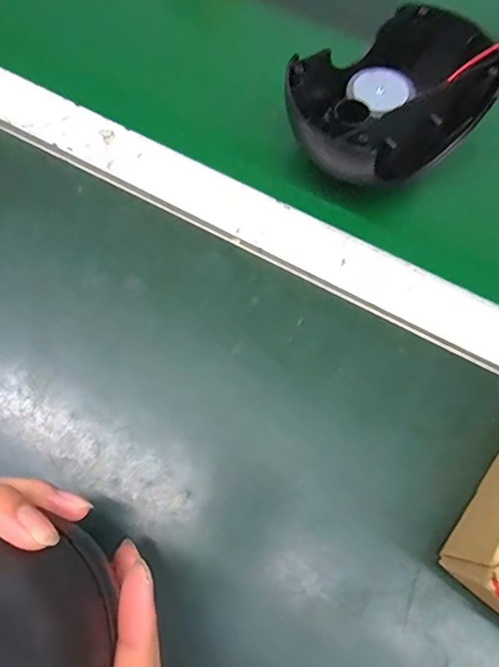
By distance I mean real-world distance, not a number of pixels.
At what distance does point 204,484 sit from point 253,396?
0.200ft

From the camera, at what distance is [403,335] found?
305mm

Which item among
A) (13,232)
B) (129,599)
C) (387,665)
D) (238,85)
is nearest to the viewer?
(129,599)

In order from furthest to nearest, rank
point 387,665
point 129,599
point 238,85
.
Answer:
1. point 238,85
2. point 387,665
3. point 129,599

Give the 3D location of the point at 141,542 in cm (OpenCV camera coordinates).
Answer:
(-6.1, 11.9, 26.0)

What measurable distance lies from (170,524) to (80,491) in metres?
0.06

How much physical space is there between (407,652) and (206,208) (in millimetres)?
292

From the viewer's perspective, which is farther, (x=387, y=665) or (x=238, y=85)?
(x=238, y=85)

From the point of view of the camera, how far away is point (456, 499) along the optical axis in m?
0.28

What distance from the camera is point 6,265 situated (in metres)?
0.32

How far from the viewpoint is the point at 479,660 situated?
0.25 metres

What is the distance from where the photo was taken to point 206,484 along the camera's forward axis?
0.889ft

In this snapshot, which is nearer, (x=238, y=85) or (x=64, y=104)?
(x=64, y=104)

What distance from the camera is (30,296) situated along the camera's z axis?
1.039 feet

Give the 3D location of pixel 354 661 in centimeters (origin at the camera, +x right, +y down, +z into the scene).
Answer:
(5.7, 17.7, 25.1)

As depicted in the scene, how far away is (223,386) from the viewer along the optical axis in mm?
295

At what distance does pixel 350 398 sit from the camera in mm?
296

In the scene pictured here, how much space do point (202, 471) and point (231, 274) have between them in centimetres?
12.8

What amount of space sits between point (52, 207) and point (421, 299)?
0.854ft

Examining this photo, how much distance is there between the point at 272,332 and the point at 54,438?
0.15m

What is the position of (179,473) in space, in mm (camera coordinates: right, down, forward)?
(-41, 82, 272)

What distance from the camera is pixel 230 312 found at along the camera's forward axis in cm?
31.0
